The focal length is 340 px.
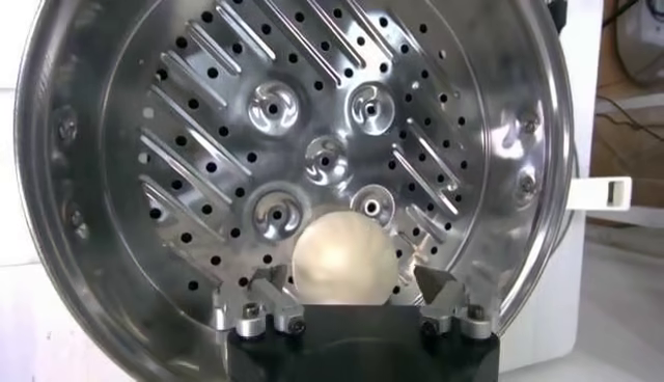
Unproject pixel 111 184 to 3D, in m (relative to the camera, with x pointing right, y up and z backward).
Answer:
(-0.134, 0.005, -0.202)

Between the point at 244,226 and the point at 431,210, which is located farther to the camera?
the point at 431,210

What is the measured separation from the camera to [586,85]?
543 mm

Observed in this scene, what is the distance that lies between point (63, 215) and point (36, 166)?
25mm

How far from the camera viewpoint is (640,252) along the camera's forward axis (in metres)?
1.278

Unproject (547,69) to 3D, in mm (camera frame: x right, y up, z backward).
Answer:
(136, 79, -217)

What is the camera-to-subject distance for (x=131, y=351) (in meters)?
0.158

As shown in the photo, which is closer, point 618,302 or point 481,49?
point 481,49

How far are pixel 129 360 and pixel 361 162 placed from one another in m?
0.184

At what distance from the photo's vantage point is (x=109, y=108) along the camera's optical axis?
196mm

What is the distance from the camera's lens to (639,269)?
3.595 ft

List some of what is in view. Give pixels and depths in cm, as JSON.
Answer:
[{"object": "bun", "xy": [344, 260], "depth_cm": 23.8}]

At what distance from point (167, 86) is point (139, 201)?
0.244ft

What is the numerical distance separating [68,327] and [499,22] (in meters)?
0.462

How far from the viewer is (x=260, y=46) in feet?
0.736

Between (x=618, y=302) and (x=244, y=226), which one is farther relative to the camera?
(x=618, y=302)

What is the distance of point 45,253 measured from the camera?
0.457ft

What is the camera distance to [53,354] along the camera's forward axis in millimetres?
331
